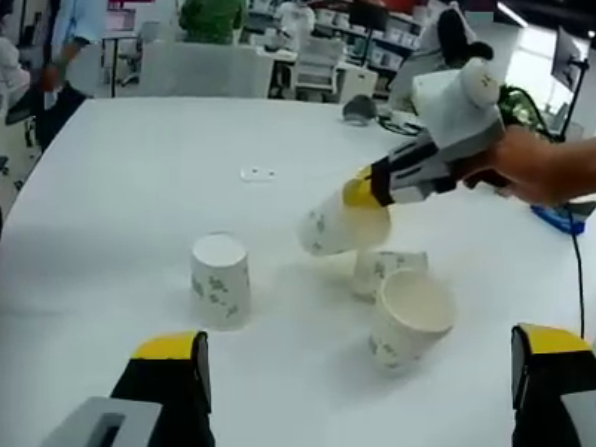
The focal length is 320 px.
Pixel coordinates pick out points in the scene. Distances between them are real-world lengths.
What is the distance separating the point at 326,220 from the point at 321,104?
99.2 cm

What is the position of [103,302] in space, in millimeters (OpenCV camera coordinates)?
(-229, 95, 306)

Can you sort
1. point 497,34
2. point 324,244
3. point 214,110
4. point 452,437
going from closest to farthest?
point 452,437 < point 324,244 < point 214,110 < point 497,34

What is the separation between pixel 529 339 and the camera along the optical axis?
8.1 centimetres

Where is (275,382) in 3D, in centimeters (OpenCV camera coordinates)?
(-2.7, 15.2, 27.5)

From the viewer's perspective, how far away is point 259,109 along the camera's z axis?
101.5cm

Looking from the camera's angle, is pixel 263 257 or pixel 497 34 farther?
pixel 497 34

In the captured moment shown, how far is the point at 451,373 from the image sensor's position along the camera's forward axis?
0.292 metres

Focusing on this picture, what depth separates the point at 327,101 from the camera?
9.434ft

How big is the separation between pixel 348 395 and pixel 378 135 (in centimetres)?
87.9

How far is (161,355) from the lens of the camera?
3.62 inches

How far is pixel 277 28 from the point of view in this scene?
313.5cm

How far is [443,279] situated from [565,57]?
6.973 feet

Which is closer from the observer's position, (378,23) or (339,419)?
(339,419)

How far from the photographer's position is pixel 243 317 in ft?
1.051

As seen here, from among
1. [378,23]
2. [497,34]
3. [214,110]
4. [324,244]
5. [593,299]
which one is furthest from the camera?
[497,34]

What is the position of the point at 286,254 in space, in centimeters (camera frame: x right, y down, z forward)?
(-1.7, 4.3, 43.3)

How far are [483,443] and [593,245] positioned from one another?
72.5 cm

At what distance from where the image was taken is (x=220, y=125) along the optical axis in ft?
2.678

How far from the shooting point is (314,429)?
0.778 ft

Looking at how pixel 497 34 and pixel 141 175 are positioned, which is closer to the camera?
pixel 141 175

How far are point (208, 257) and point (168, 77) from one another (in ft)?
3.019

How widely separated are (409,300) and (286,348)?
0.135m
